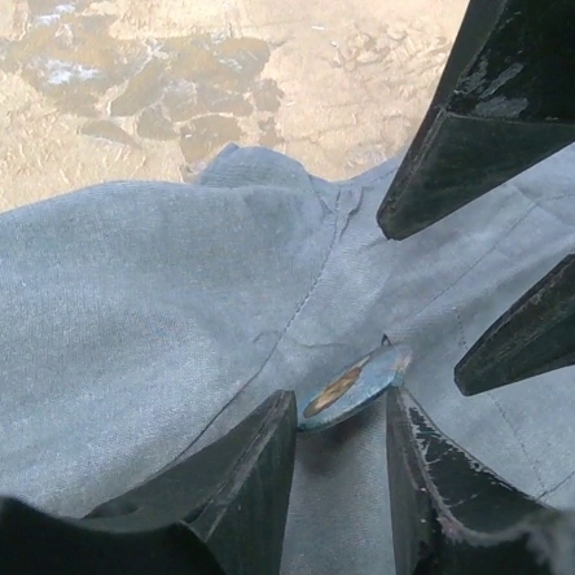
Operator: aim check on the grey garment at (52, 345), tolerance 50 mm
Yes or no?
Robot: no
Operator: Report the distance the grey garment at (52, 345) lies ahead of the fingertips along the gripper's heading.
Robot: 1.1 cm
